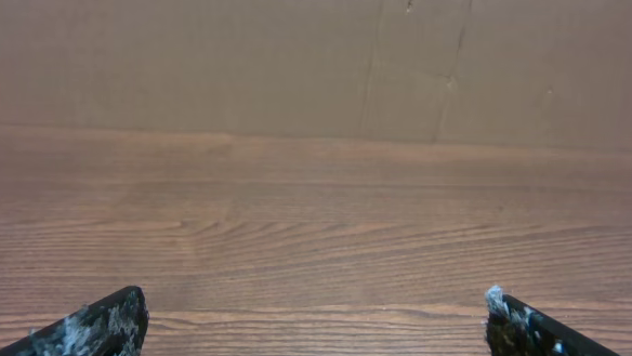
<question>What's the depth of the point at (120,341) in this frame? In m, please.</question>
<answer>~0.08 m</answer>
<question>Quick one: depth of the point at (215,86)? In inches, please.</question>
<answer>~23 in</answer>
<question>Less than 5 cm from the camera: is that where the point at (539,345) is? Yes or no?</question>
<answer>No</answer>
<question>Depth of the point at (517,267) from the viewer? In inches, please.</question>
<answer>~14 in</answer>
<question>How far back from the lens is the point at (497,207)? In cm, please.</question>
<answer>~47 cm</answer>
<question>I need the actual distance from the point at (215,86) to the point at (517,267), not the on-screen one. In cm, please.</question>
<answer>~49 cm</answer>
